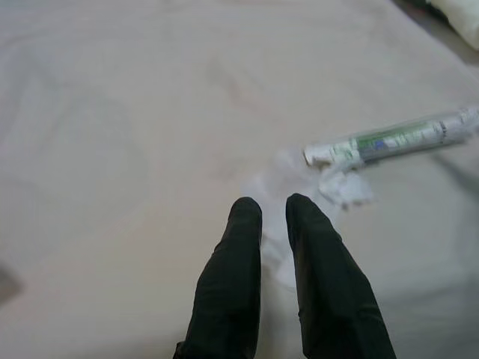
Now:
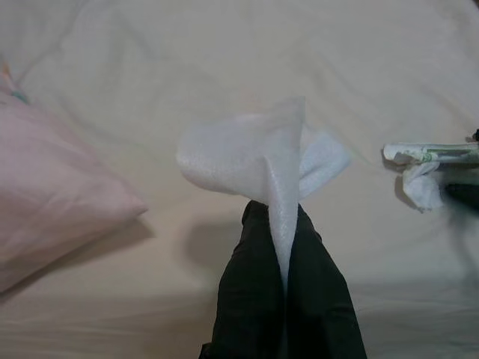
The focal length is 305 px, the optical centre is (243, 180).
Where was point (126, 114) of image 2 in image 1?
[14, 149]
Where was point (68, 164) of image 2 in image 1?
out of view
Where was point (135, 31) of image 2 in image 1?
[42, 69]
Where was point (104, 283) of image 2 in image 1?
out of view
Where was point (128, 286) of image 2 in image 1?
out of view
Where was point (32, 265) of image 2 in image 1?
out of view
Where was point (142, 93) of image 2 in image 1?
[37, 126]
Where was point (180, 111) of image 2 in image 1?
[75, 139]
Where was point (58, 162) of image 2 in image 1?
out of view
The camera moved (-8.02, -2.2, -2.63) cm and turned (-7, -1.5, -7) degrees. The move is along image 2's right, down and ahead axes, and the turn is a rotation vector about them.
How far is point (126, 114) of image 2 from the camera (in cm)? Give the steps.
Same point in image 1: (14, 149)
Lens distortion: small
Corrected for the turn = (14, 149) rotated by (7, 1.5, 7) degrees = (28, 84)
Parallax in x = 28 - 126 = -98 px
Pixels from centre = 28 - 243 = -215 px
Depth = (focal length * move right - pixels from centre * move ahead) / parallax = (305 * (-8.02) - (-215) * (-2.63)) / (-98) = (-2446.1 - 565.45) / (-98) = -3011.55 / (-98) = 30.7 cm
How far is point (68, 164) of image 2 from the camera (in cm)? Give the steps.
Same point in image 1: out of view, so can't triangulate
Estimated depth: about 17.2 cm
